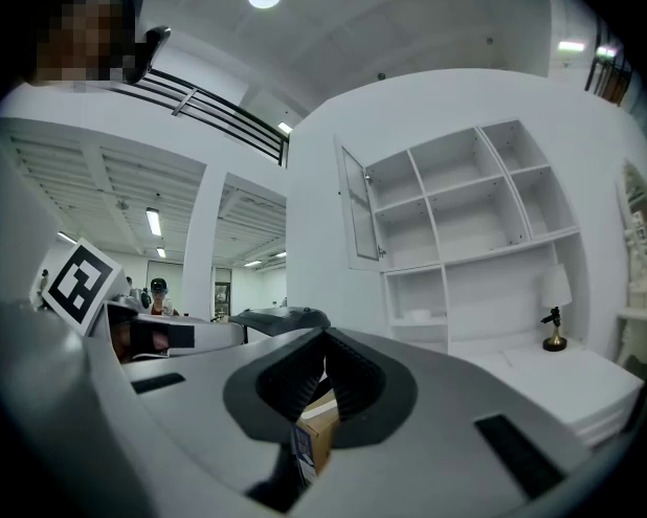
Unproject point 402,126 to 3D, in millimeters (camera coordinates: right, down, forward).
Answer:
(634, -1063, 958)

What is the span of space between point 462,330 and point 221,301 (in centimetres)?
728.6

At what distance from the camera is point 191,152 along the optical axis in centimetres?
108.1

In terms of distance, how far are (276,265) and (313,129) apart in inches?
161.76

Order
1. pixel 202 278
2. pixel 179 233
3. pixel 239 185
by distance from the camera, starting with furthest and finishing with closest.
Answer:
pixel 179 233 → pixel 239 185 → pixel 202 278

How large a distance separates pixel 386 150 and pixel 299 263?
1274 millimetres

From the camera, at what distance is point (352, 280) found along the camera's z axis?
1165mm

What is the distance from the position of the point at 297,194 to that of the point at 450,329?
180.9cm

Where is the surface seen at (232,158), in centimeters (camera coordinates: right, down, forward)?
(-100.7, -111.1, 143.5)

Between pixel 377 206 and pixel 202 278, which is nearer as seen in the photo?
pixel 377 206

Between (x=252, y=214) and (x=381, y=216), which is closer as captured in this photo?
(x=381, y=216)

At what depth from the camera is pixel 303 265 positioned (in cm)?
153.5

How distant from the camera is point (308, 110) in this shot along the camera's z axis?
2.958m

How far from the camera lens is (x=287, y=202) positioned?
1868 millimetres

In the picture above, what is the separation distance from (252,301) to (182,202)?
4636 mm

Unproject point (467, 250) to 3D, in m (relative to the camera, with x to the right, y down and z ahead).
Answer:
(0.776, -0.041, 0.679)

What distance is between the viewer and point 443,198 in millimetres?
641

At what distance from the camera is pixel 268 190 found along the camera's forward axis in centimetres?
178.7

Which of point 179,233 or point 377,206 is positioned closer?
point 377,206

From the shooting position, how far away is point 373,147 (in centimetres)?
112.7

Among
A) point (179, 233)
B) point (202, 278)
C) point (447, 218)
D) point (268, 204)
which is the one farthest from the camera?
point (179, 233)

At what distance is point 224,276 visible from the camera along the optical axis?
5.925m

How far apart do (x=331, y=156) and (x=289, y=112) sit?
10.279 feet
